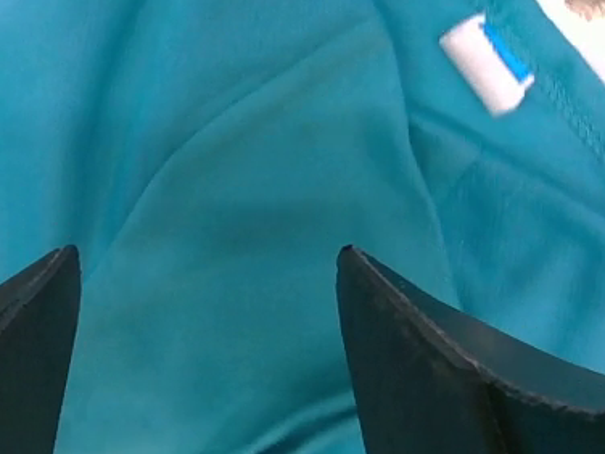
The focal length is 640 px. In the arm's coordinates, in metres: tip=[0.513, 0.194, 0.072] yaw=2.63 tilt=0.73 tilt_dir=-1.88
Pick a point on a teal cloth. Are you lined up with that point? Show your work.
Teal cloth: at (208, 94)
Going straight down, the gripper lands at: (230, 224)
Error right in the image: about -0.006 m
Error up in the image: about 0.038 m
Image right, in the arm's axes = (cos(yaw), sin(yaw)) = (cos(2.63), sin(2.63)) = (-0.872, 0.490)
Image up, in the arm's axes = (-sin(yaw), cos(yaw)) = (-0.490, -0.872)
Move = error right * image right + error up * image up = -0.006 * (-0.872, 0.490) + 0.038 * (-0.490, -0.872) = (-0.013, -0.036) m
New position = tip + move = (0.513, 0.194) + (-0.013, -0.036) = (0.500, 0.158) m
Length of the move = sqrt((-0.013)^2 + (-0.036)^2) = 0.038 m
Lined up (within 0.02 m)? 0.038 >= 0.02, so no
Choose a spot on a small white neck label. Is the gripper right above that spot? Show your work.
Small white neck label: at (477, 49)
Going straight down, the gripper lands at: (230, 224)
Error right in the image: about 0.066 m
Error up in the image: about 0.050 m
Image right, in the arm's axes = (cos(yaw), sin(yaw)) = (cos(2.63), sin(2.63)) = (-0.872, 0.490)
Image up, in the arm's axes = (-sin(yaw), cos(yaw)) = (-0.490, -0.872)
Move = error right * image right + error up * image up = 0.066 * (-0.872, 0.490) + 0.050 * (-0.490, -0.872) = (-0.082, -0.011) m
New position = tip + move = (0.513, 0.194) + (-0.082, -0.011) = (0.431, 0.183) m
Length of the move = sqrt((-0.082)^2 + (-0.011)^2) = 0.083 m
Lined up (within 0.02 m)? 0.083 >= 0.02, so no
